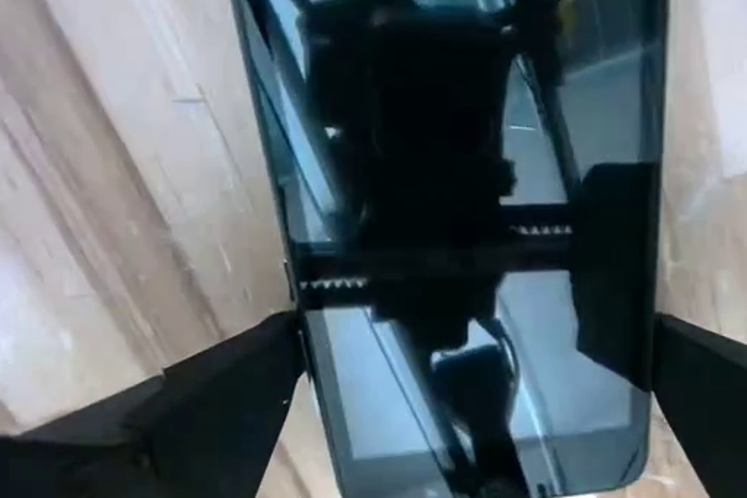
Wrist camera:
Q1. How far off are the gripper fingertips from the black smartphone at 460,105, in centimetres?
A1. Distance is 5.3 cm.

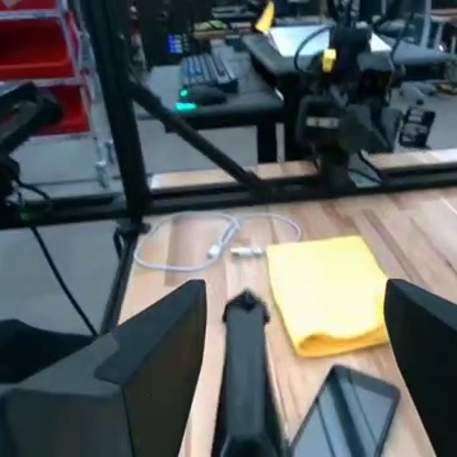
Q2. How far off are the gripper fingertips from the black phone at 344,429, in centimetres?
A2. Distance is 33.2 cm.

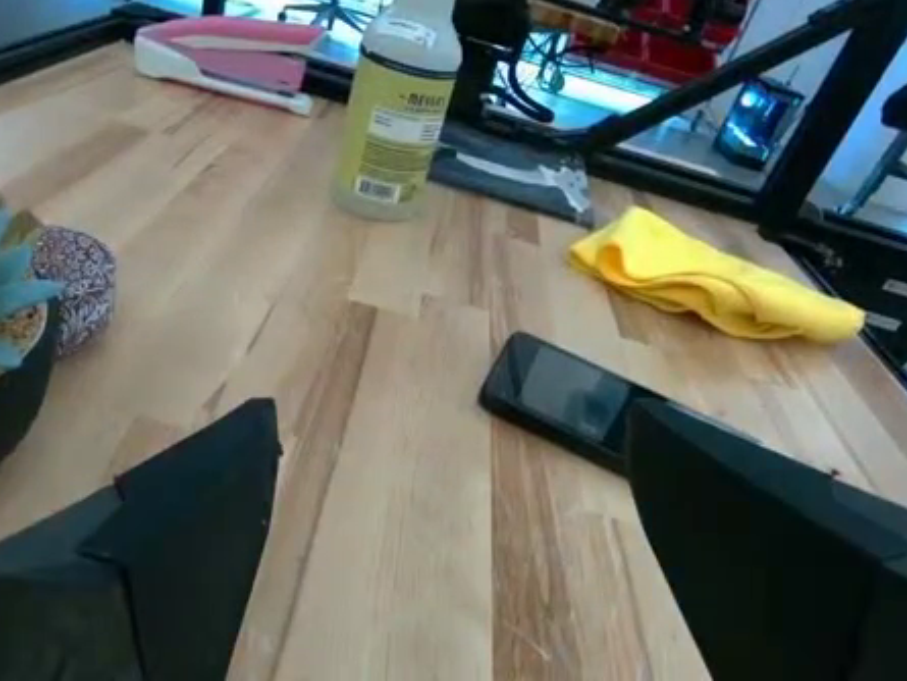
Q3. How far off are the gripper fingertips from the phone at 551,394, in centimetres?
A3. Distance is 28.9 cm.

